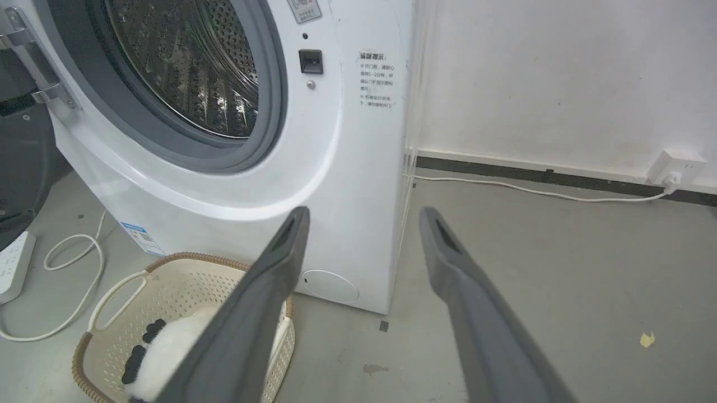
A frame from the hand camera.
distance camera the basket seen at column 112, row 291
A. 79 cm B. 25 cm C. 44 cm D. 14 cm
C.
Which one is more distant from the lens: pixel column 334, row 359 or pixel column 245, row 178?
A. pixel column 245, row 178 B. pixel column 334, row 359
B.
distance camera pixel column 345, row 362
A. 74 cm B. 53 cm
B.
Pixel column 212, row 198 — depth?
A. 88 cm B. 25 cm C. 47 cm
C.
